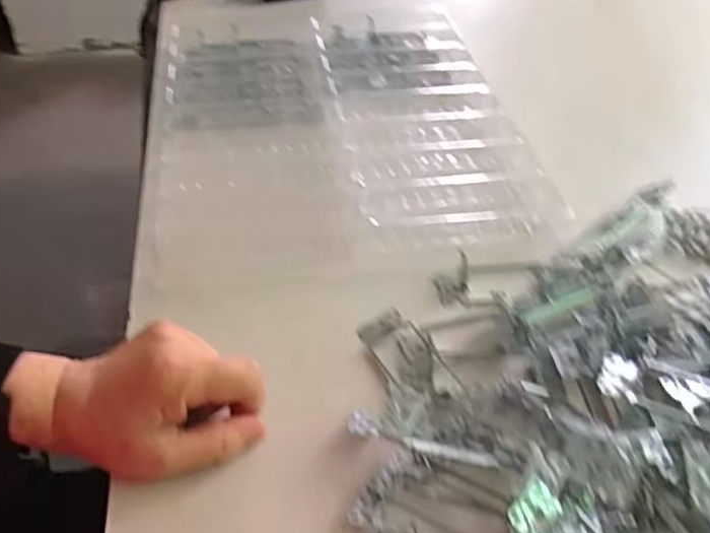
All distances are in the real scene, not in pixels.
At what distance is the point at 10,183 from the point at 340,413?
1778 millimetres

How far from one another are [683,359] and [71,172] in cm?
179.1

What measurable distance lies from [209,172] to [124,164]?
1.343m

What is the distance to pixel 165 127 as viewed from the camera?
0.616 m

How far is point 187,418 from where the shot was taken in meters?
0.386

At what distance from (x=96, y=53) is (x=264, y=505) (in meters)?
2.348

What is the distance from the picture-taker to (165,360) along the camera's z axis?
1.210 ft

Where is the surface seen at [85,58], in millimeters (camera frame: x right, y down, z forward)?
(-950, -730, 2282)

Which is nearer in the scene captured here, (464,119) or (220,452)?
(220,452)

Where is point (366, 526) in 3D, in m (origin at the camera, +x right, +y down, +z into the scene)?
(0.006, 0.146, 0.361)

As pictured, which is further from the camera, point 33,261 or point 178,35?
point 33,261

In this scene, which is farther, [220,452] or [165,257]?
[165,257]

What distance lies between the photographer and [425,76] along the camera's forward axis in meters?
0.732

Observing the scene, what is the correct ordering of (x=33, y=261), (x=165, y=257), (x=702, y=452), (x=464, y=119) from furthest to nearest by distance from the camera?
(x=33, y=261) > (x=464, y=119) > (x=165, y=257) > (x=702, y=452)

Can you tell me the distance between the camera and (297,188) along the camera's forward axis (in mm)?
583

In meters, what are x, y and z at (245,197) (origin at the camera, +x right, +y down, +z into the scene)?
(-0.097, -0.061, 0.575)

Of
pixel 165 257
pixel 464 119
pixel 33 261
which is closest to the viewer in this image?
pixel 165 257

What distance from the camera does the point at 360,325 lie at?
48.0cm

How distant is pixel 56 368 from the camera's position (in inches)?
15.17

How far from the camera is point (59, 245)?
173.2 centimetres

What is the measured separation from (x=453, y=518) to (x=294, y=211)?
289 mm

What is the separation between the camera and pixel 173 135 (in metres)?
0.613

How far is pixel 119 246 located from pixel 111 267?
2.51 inches
